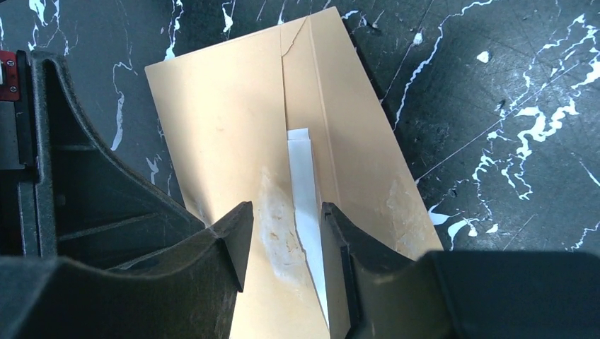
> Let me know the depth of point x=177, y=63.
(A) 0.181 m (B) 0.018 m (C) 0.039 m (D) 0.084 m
A
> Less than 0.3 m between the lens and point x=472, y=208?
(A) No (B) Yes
B
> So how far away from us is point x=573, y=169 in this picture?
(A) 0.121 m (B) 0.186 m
A
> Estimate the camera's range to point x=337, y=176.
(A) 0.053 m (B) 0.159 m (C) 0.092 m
B
